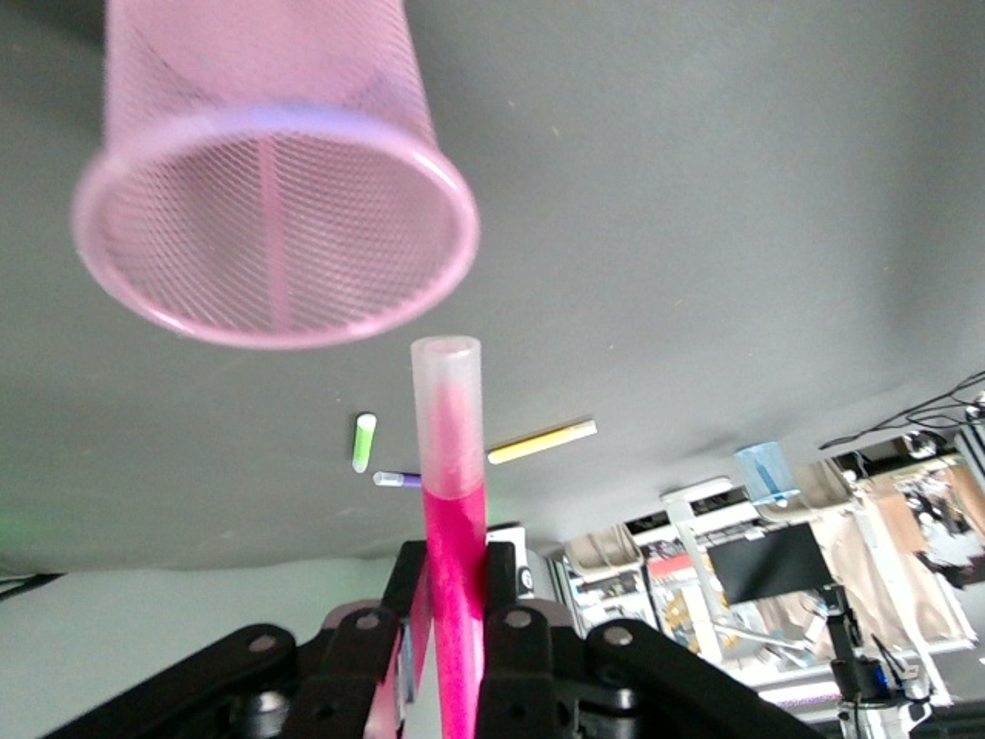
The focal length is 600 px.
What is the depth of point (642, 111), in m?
0.259
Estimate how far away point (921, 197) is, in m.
0.386
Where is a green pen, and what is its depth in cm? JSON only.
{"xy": [367, 422], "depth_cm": 50.4}
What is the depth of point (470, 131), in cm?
24.6
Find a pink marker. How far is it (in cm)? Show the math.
Pixel: (447, 361)
Edges: (426, 539), (483, 536)
Apparent size = sqrt((483 - 426)**2 + (539 - 536)**2) = 57 px
True size ~ 1.4 cm
Distance = focal length * true size / apparent size = 600 * 1.4 / 57 = 14.7 cm
